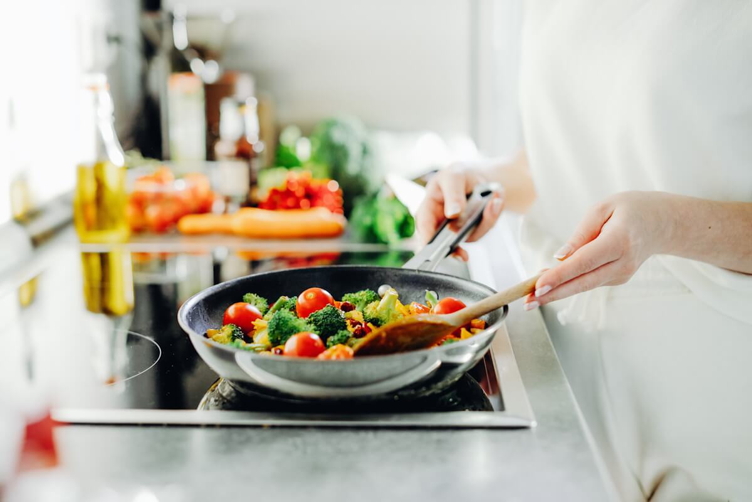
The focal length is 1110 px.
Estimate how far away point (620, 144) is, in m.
1.13
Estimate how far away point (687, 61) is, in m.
1.04
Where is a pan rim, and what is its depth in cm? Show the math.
Position in the image: (314, 359)
Edge pixels: (179, 317), (504, 317)
Span in pixels = 504 − 179 = 325 px
Physical span ≈ 26.1 cm
Distance = focal length × physical span ÷ span in pixels = 1110 × 26.1 ÷ 325 = 89.1 cm
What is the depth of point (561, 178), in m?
1.23
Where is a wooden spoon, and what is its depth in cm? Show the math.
Position in the image: (435, 324)
Edge pixels: (355, 352), (540, 275)
Span in pixels = √((540 − 355)² + (352 − 275)²) = 200 px
Physical span ≈ 16.1 cm
Distance = focal length × physical span ÷ span in pixels = 1110 × 16.1 ÷ 200 = 89.4 cm
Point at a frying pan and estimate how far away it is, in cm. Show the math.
Position in the image: (362, 367)
Edge pixels: (200, 354), (504, 306)
Span in pixels = √((504 − 200)² + (354 − 306)²) = 308 px
Physical span ≈ 24.3 cm
Distance = focal length × physical span ÷ span in pixels = 1110 × 24.3 ÷ 308 = 87.6 cm
